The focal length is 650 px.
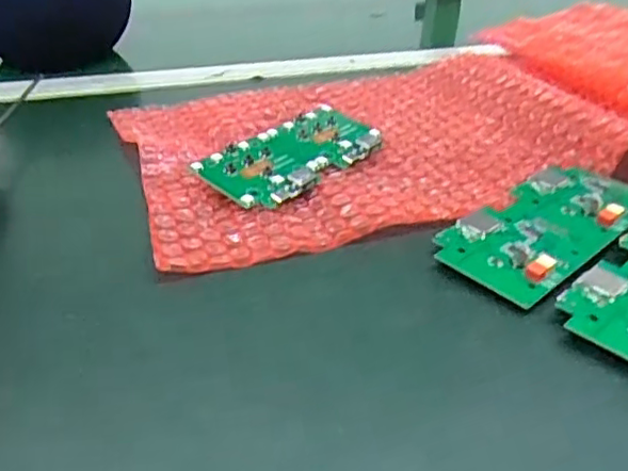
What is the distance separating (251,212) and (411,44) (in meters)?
0.74

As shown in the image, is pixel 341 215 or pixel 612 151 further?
pixel 612 151

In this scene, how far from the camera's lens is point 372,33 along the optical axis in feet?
3.11

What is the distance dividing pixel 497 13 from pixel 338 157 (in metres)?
0.71

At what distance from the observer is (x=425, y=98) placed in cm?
45.8

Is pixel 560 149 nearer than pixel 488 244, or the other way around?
pixel 488 244

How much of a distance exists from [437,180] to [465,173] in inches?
0.88

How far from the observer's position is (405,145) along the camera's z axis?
1.287ft

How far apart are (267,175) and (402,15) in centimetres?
70.3

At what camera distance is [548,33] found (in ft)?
1.67

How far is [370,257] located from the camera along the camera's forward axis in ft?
1.00

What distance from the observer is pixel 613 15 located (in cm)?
54.6

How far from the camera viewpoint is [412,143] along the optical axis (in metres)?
0.40

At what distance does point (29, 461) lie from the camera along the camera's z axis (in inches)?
11.43

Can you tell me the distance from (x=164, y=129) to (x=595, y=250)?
254 mm

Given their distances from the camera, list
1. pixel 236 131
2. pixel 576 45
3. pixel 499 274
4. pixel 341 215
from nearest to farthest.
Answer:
pixel 499 274, pixel 341 215, pixel 236 131, pixel 576 45

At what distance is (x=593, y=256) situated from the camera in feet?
0.97

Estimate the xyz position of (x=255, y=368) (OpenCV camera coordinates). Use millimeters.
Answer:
(-28, 62, 306)

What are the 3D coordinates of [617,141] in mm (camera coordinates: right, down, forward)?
(155, -49, 350)

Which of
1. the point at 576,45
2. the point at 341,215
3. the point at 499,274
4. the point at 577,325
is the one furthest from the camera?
the point at 576,45

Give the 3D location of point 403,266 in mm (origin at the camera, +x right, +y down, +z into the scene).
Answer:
(40, 14, 301)

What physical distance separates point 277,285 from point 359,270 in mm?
39

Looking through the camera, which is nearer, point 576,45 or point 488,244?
point 488,244
